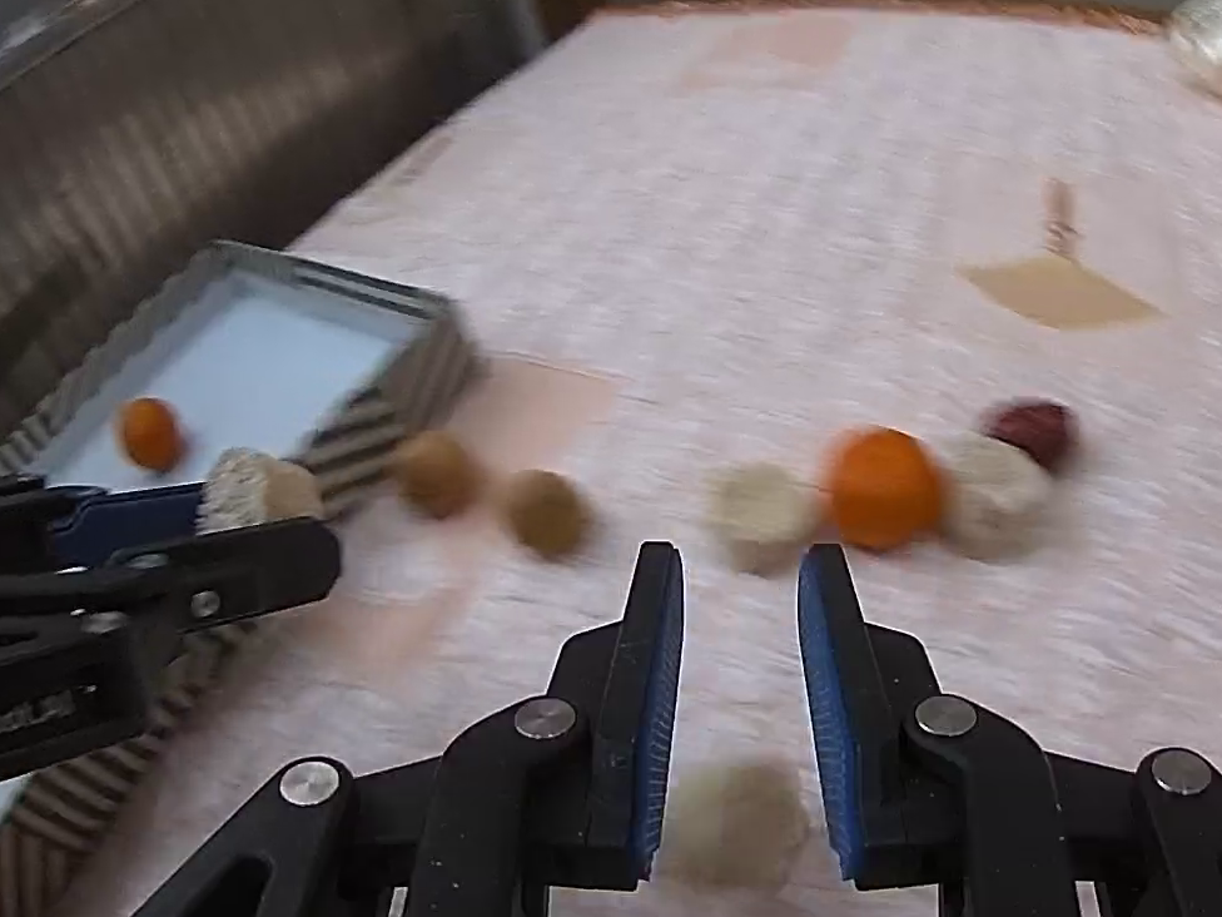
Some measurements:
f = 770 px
Does the width of the orange at pixel <882, 481> fall short of 2 in? Reply YES or NO. YES
Relative to the photo, should the orange at pixel <882, 481> be pushed down or up so it arrives at the beige chunk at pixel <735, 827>? Down
